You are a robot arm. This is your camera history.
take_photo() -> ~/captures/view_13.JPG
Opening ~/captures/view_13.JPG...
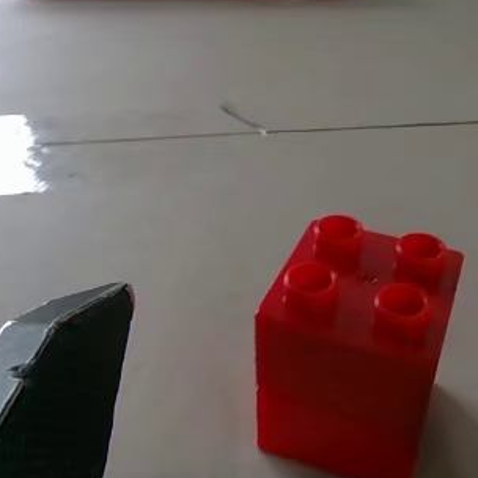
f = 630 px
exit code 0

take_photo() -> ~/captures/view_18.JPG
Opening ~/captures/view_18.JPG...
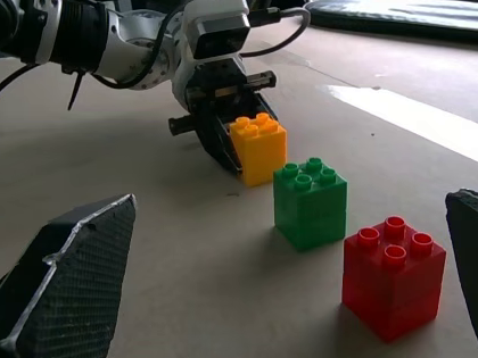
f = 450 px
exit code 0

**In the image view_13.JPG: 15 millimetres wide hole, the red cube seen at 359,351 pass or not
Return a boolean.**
false

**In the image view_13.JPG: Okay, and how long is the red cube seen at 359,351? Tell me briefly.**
It measures roughly 48 millimetres.

